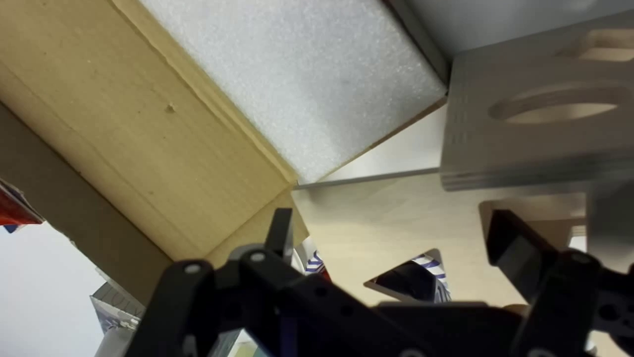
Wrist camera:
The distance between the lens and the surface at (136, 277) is 26.0 centimeters.
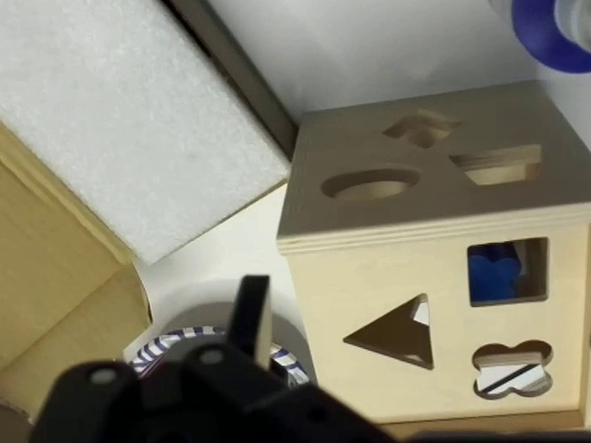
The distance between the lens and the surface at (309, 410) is 9.2 centimeters.
